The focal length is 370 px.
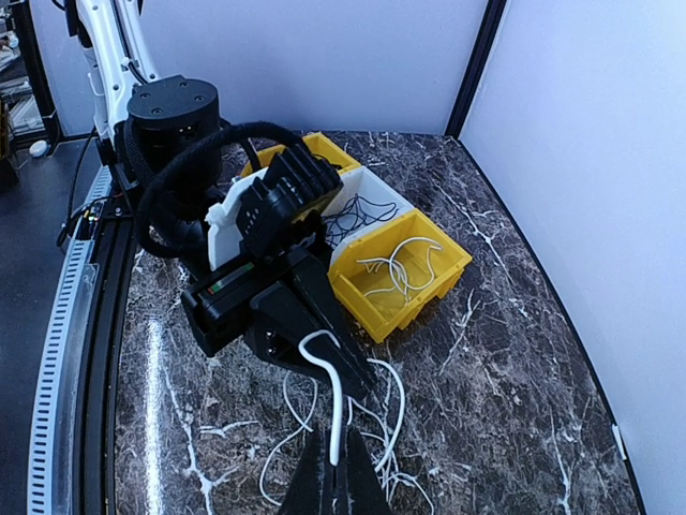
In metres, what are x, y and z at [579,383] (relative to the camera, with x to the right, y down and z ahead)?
(0.394, 0.199, 0.473)

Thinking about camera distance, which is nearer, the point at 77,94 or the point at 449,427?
the point at 449,427

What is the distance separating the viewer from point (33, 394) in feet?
1.155

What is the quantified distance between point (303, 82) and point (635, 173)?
0.679 m

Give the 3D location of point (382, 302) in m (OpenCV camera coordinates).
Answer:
(0.072, 0.063, 0.527)

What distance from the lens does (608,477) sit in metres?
0.372

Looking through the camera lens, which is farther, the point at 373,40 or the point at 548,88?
the point at 373,40

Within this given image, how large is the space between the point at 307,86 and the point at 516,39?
48.4cm

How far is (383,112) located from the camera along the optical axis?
0.859m

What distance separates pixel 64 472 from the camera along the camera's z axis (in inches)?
11.99

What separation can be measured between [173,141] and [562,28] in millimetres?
704

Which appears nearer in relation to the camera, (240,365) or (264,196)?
(264,196)

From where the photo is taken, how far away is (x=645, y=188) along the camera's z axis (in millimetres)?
404

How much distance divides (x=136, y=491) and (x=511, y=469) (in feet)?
1.509

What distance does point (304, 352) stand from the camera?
0.613 ft

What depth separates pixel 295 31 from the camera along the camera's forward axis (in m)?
0.662

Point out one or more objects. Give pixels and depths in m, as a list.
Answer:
- yellow bin (403, 311): 0.441 m
- white bin (369, 189): 0.599 m

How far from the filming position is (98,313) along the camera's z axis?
45.3cm
